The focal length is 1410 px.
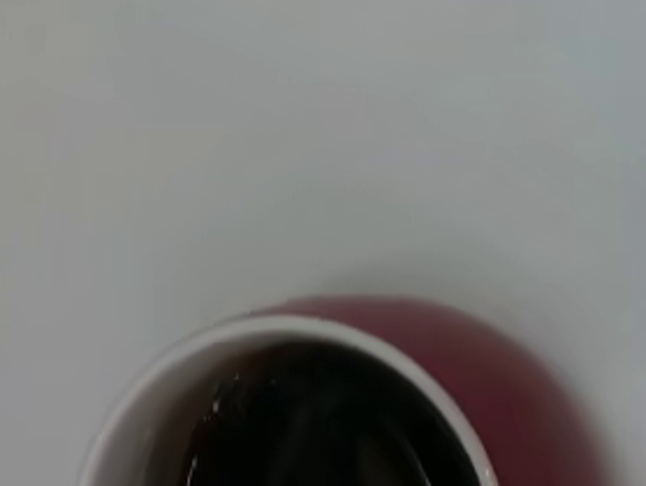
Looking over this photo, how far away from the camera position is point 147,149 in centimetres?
32.4

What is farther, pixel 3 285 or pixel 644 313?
pixel 3 285

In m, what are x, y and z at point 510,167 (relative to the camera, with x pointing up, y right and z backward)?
(0.015, 0.037, -0.290)

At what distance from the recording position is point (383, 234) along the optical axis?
11.77 inches

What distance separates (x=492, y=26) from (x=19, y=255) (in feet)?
0.410

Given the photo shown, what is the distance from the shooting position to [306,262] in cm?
30.6

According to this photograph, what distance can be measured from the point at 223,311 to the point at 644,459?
9.4cm

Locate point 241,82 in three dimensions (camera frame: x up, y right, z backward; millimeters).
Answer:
(36, -18, -314)

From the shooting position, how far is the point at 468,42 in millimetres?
294

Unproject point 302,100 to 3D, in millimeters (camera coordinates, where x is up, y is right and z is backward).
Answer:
(31, -4, -308)

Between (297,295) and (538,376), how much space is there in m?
0.054

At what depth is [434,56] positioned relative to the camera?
297mm

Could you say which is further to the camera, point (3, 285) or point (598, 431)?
point (3, 285)

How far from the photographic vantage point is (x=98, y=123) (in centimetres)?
33.0

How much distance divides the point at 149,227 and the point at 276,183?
0.034 meters

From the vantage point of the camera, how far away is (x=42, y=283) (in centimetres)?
33.4

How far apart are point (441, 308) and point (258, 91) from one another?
0.064 meters

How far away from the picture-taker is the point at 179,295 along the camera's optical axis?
31.8cm

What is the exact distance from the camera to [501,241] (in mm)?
289

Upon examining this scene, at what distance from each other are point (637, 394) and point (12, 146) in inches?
6.17
